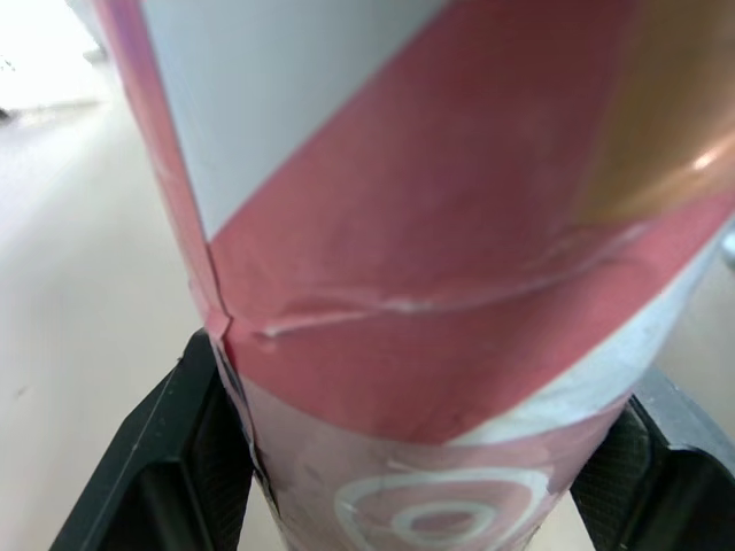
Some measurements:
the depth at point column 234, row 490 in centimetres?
Roughly 7.3 centimetres.
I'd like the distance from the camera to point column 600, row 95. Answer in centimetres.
It's about 4.1 centimetres away.
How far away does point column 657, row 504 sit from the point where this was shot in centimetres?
Maybe 6.1 centimetres.
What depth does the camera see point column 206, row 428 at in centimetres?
I'd say 6.3 centimetres.
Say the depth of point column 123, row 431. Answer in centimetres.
It's about 6.3 centimetres away.
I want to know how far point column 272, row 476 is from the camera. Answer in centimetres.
I'd estimate 6.7 centimetres.
